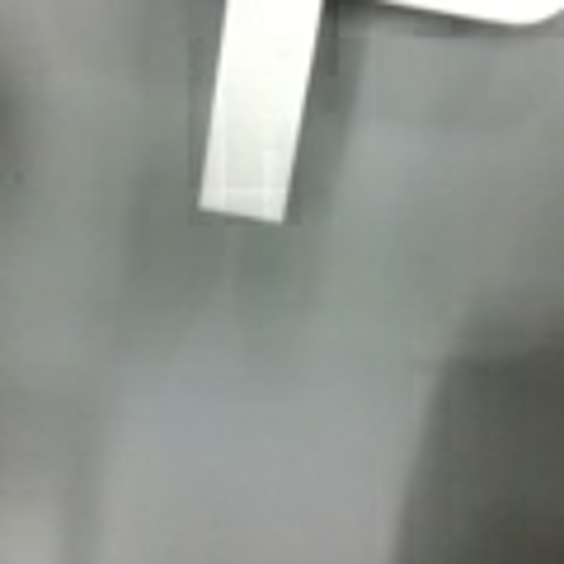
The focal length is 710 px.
What is the true 3D distance from the spot at pixel (115,171) to the pan handle located at (260,105)? (in cm) No need to be exact. Just the number.
=> 10
Report the depth value at the pan handle located at (260,105). (in cm) No need to be exact. Just the number.
=> 15
Tell me how far it is between the spot at pixel (477,157) and the spot at pixel (392,242). (in cm) No need to be exact. Just the number.
=> 4
I need to know: is the spot at pixel (542,185) nearer the camera than the spot at pixel (242,180) is?
=> no
Less than 10 cm from the camera: is that where the spot at pixel (401,82) is?
=> no
From this vantage point, how far off is the spot at pixel (180,91)? (in cm) No need to be exact. Just the number.
=> 22
Range to the spot at pixel (477,157)? (in cm) No need to be exact. Just the number.
=> 23
What distance separates the spot at pixel (392,242) from the camera? (in cm) No need to be exact. Just the number.
=> 24
